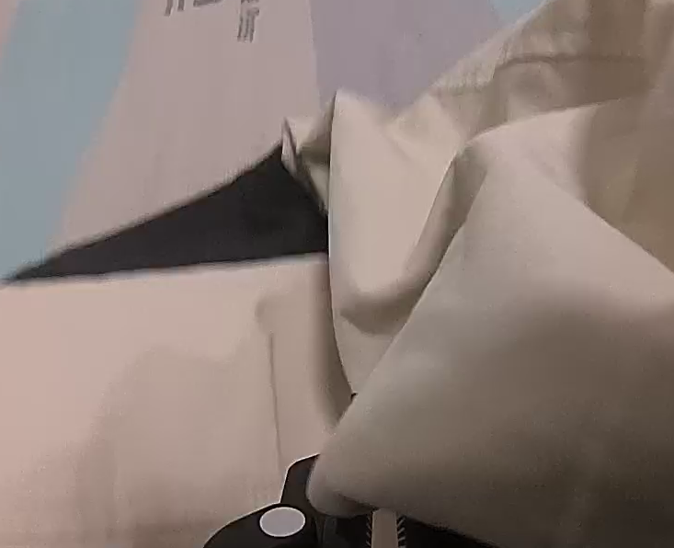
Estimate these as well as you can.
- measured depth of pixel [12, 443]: 6 in
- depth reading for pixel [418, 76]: 13 in
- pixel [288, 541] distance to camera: 3 in
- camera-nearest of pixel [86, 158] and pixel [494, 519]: pixel [494, 519]
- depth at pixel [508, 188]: 3 in
